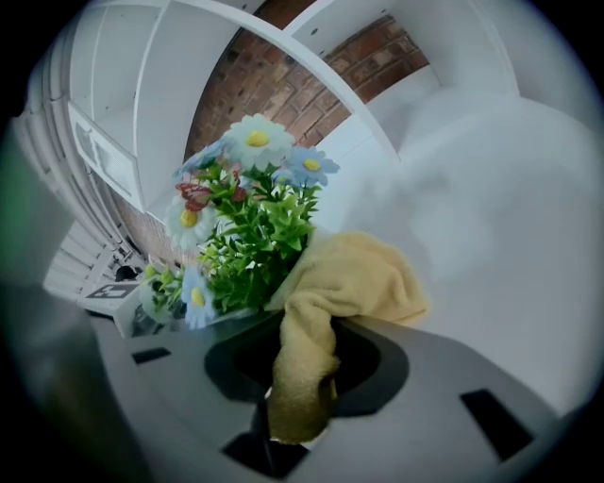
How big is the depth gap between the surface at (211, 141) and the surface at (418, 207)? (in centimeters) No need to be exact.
34 centimeters
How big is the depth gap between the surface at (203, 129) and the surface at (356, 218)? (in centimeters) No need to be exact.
22 centimeters
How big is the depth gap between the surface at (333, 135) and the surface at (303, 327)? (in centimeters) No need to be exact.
28 centimeters
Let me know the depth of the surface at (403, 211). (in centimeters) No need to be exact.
15 centimeters
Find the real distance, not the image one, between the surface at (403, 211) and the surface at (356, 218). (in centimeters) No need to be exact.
7 centimeters
